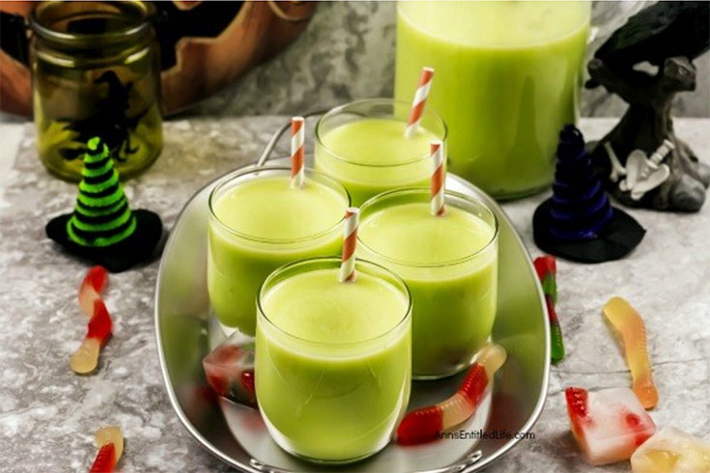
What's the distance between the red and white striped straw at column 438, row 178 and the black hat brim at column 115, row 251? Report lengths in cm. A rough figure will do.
23
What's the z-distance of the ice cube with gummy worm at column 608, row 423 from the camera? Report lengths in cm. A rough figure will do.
103
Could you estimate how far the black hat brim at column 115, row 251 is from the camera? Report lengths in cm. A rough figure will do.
119
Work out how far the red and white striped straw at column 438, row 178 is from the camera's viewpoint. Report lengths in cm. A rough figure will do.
107
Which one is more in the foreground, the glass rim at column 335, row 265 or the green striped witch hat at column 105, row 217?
glass rim
